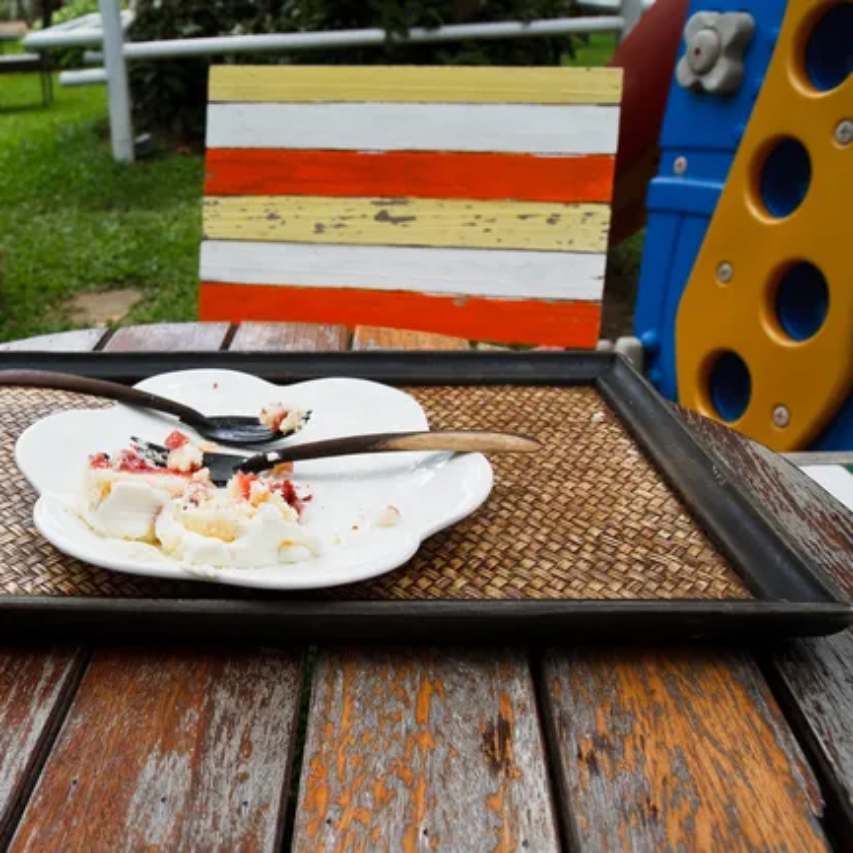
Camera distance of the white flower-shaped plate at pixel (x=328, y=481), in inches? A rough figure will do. 25in
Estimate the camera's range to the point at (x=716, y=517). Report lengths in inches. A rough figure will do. 24in
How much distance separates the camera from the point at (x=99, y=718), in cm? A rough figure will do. 55cm
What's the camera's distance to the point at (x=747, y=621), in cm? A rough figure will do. 56cm
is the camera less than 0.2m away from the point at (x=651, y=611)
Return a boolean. false
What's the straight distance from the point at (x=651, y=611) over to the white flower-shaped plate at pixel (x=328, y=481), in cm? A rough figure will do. 15cm
